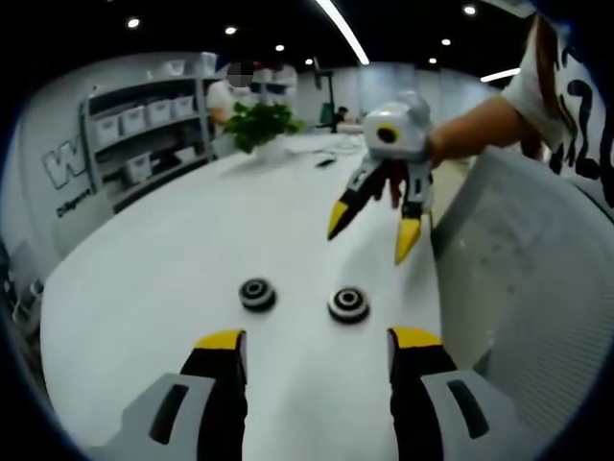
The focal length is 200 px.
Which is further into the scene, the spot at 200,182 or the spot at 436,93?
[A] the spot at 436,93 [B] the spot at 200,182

[A] the spot at 436,93

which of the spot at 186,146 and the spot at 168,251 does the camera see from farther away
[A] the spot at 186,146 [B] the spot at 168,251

[A] the spot at 186,146

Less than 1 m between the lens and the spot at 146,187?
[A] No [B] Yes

[A] No

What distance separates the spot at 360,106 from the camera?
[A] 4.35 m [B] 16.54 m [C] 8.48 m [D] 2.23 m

[A] 4.35 m

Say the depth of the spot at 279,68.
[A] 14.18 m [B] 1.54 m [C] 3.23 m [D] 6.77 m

[C] 3.23 m

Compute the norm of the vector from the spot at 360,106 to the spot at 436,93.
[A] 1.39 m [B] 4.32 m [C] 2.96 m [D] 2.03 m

[D] 2.03 m

